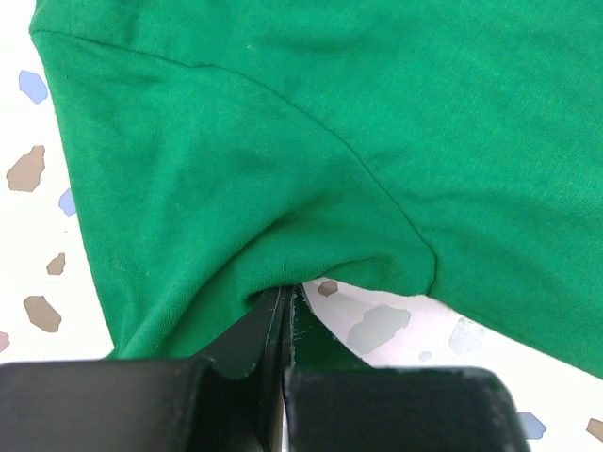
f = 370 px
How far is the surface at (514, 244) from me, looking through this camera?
13.2 cm.
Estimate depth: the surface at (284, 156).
13.7 cm.
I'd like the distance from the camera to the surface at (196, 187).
14.4 cm.
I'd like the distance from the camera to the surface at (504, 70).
12.7 cm.
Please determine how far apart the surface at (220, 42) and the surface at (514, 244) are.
13.3 cm.
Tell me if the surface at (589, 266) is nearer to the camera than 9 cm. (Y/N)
N.
